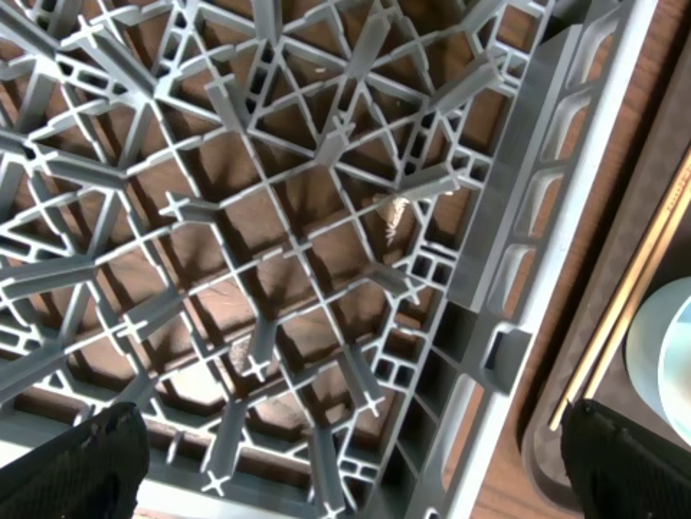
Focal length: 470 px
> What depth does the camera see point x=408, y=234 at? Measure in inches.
approx. 11.8 in
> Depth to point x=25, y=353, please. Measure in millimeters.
approx. 268 mm
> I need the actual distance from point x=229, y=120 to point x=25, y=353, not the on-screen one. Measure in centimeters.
approx. 17.9 cm
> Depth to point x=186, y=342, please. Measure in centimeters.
approx. 29.0 cm
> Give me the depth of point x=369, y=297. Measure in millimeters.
approx. 300 mm
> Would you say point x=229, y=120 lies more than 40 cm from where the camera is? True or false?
false
